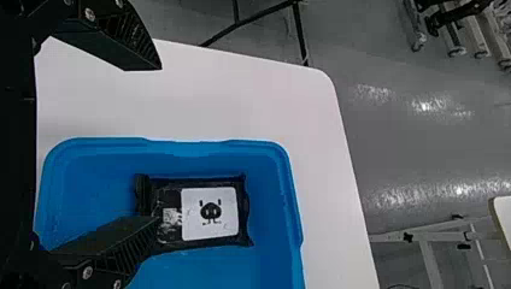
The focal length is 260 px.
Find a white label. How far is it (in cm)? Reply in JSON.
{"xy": [207, 202], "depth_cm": 30.7}
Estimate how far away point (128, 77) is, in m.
0.348
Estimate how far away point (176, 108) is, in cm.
36.3
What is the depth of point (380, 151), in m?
1.737
